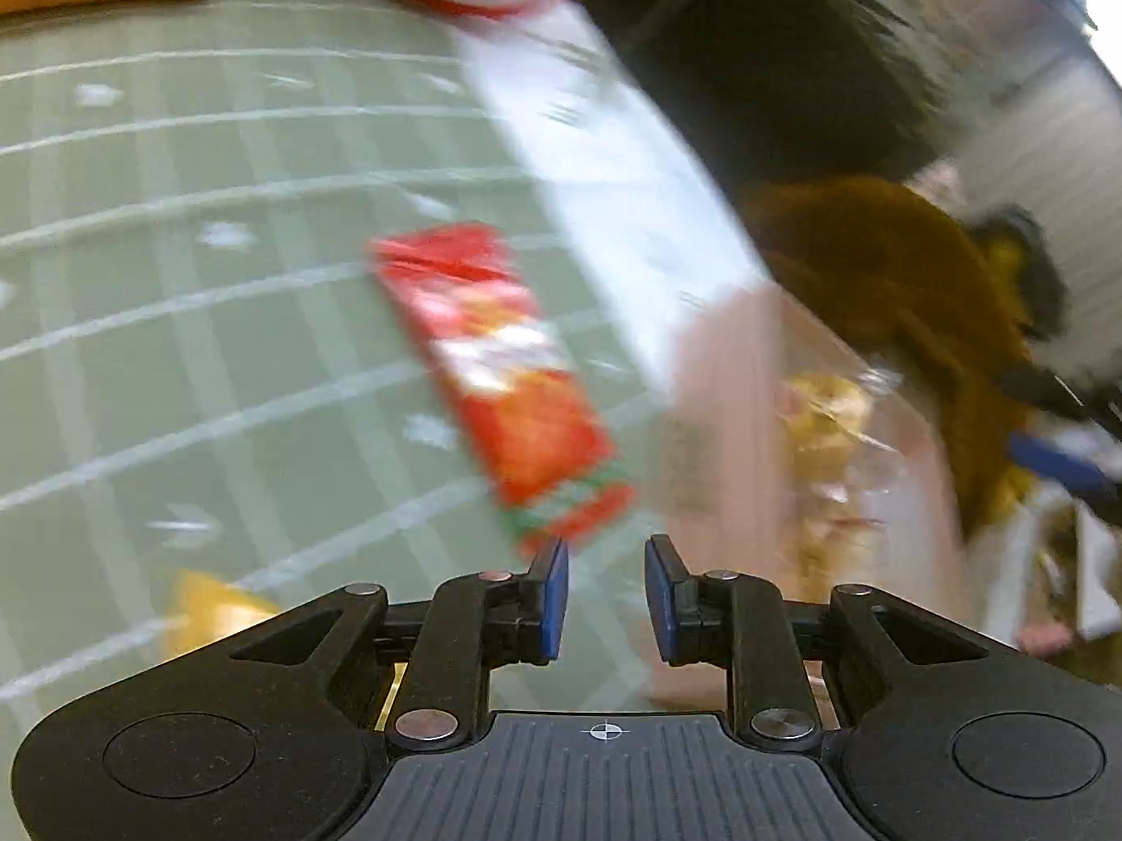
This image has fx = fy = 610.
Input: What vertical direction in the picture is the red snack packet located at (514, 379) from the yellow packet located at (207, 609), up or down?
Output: up
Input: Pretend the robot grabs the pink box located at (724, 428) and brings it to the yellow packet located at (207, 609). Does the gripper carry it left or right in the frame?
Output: left
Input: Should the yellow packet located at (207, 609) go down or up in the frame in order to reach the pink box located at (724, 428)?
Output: up
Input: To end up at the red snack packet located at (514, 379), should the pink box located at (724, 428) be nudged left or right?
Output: left
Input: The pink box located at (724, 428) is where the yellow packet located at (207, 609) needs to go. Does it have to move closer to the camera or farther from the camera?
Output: farther
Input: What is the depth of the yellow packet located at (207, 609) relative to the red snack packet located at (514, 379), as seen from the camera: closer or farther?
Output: closer
